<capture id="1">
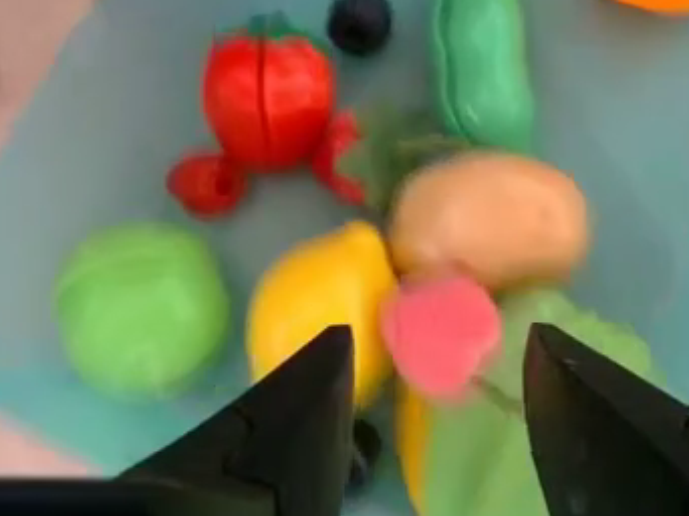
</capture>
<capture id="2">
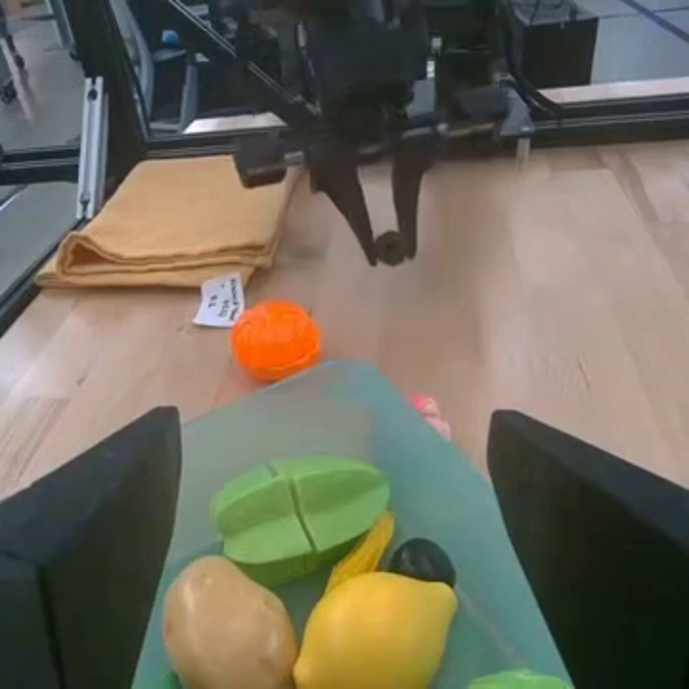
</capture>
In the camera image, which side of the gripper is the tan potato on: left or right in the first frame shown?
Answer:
right
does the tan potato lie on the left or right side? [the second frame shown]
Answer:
left
